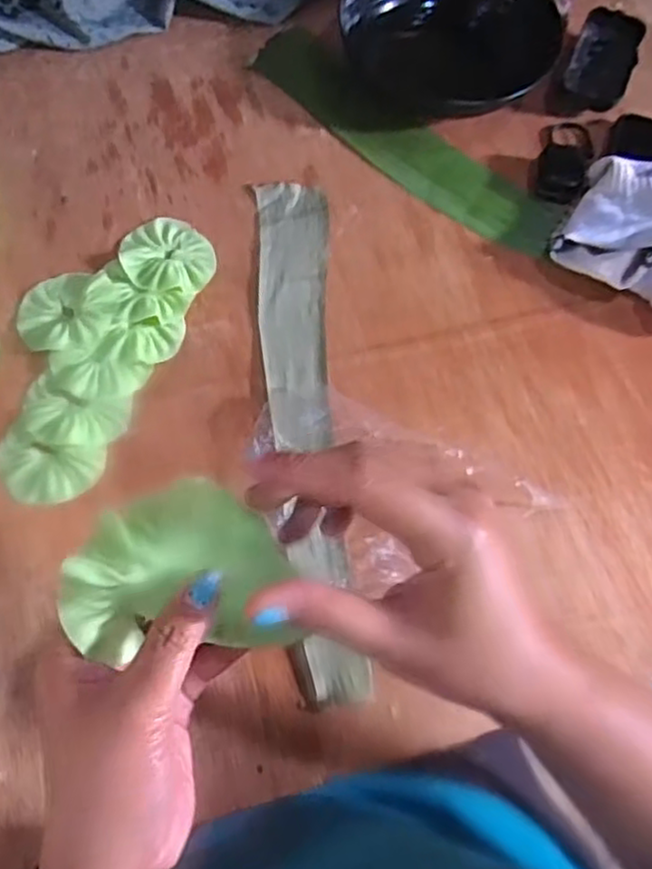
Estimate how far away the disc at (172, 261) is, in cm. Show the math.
Endpoints: (116, 257), (215, 257)
True size ≈ 7.6 cm
Size in pixels = 215 − 116 = 99 px
Focal length ≈ 700 px
Depth = focal length × true size ÷ size in pixels = 700 × 7.6 ÷ 99 = 53.7 cm
